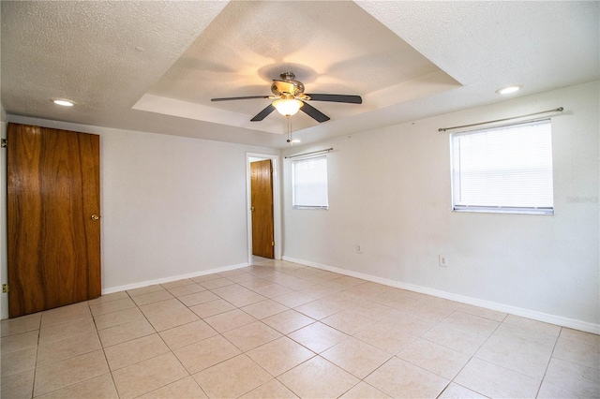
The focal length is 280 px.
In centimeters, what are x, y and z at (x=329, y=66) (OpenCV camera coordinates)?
(26, -118, 250)

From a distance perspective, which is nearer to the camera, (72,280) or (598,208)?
(598,208)

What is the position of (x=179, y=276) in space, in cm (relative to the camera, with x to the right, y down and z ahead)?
(-184, 118, 428)

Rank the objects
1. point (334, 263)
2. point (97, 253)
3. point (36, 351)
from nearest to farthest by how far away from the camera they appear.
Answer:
1. point (36, 351)
2. point (97, 253)
3. point (334, 263)

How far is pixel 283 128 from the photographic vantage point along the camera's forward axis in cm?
427

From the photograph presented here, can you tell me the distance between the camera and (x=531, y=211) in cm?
273

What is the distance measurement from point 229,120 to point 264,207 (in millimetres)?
2339

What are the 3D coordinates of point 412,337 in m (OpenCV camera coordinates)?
(0.96, 1.18, 2.40)

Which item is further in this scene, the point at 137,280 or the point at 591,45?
the point at 137,280

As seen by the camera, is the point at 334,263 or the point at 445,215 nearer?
the point at 445,215

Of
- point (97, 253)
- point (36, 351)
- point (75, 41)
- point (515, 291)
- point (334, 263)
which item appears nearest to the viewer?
point (75, 41)

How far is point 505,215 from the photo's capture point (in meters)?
2.88

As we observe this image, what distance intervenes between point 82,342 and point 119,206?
1.86m

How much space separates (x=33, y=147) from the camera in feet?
10.1

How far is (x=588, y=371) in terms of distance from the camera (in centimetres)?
193

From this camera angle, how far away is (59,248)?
3242 mm

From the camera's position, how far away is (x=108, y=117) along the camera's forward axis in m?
3.22

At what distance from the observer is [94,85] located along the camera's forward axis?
2.32m

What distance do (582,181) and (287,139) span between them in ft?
11.5

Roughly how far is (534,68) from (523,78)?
0.17 meters

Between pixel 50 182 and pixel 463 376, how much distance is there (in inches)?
172

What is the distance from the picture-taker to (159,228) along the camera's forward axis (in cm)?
411

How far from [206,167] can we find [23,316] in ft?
9.07
